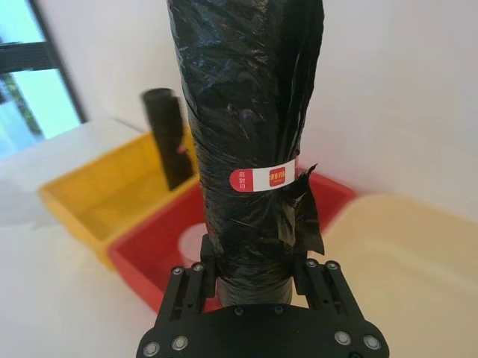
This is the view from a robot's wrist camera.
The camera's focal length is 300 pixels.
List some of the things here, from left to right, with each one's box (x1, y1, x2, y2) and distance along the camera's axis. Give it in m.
- yellow plastic bin: [39, 131, 198, 269], 0.480 m
- red plastic bin: [109, 172, 356, 312], 0.350 m
- beige plastic bin: [313, 195, 478, 358], 0.344 m

